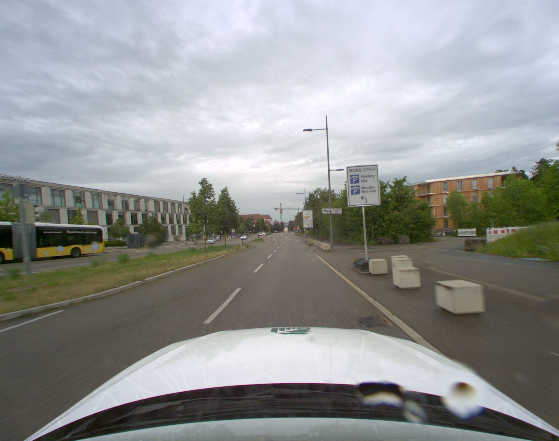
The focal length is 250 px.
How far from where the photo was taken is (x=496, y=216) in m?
31.7

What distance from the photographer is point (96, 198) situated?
60835 mm

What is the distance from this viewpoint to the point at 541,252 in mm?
9593

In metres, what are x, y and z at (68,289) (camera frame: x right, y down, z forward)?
(-5.68, 1.86, 6.73)

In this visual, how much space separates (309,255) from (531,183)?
1422 inches

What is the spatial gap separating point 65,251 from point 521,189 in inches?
2028

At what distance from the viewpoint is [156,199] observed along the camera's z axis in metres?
81.3

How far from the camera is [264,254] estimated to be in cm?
1919

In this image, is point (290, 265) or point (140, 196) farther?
point (140, 196)

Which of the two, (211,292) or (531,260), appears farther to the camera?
(531,260)

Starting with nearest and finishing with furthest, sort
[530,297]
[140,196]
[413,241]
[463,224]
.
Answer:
[530,297]
[413,241]
[463,224]
[140,196]

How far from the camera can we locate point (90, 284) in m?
7.43

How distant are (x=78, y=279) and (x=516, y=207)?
4202 centimetres

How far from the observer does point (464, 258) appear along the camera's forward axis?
10.7 m

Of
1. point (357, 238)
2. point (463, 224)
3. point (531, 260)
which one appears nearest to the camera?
point (531, 260)

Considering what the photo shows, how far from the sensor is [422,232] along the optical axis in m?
22.6

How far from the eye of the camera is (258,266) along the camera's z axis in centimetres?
1167

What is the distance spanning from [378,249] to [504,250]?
7658 mm

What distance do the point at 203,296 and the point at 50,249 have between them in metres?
25.4

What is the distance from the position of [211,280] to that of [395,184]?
76.5ft

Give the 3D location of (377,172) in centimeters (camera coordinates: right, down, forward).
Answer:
(389, -188, 968)

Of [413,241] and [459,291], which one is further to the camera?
[413,241]

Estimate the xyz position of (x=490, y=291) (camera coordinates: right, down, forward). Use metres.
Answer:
(4.75, 1.58, 5.25)
